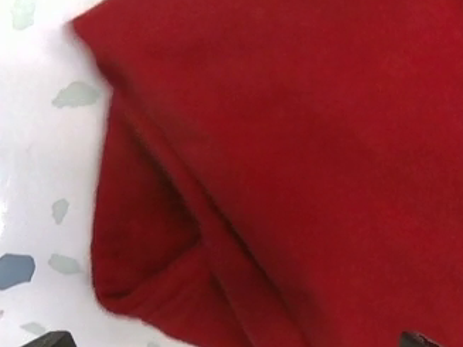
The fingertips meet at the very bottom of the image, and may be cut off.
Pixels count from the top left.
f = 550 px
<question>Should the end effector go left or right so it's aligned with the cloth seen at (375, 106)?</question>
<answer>right</answer>
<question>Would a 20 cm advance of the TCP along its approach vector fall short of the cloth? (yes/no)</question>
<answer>no</answer>
